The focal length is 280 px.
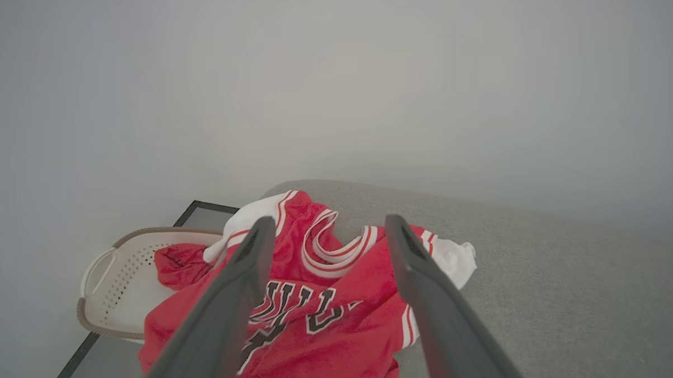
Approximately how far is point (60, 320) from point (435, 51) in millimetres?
857

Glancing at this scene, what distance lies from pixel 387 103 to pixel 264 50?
22.4cm

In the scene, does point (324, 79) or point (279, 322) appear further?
point (324, 79)

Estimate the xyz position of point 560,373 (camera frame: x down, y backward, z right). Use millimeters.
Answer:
(166, -243, 201)

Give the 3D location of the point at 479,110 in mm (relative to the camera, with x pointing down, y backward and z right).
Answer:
(-129, -445, 234)

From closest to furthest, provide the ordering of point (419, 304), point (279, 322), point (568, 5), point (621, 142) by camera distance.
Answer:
point (419, 304) < point (279, 322) < point (568, 5) < point (621, 142)

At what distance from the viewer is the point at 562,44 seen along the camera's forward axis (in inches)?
13.87

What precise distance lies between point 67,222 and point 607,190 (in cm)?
102.7

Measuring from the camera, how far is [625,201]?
1.660 feet

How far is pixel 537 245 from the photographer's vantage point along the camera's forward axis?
13.56 inches

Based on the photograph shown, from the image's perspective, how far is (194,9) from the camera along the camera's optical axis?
16.58 inches

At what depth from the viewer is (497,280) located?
30.9 centimetres

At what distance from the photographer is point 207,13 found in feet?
1.386

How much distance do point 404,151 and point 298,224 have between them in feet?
0.982

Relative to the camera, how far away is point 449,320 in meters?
0.064

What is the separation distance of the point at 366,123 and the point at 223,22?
0.293m

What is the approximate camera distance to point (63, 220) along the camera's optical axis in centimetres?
50.2

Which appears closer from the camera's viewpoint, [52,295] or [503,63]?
[503,63]

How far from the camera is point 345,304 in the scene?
244 millimetres

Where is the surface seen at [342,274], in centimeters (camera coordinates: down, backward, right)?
(8.2, -26.5, 0.6)

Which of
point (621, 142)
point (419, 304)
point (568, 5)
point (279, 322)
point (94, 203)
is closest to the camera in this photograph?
point (419, 304)

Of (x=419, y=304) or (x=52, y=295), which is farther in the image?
(x=52, y=295)

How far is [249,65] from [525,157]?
518 millimetres
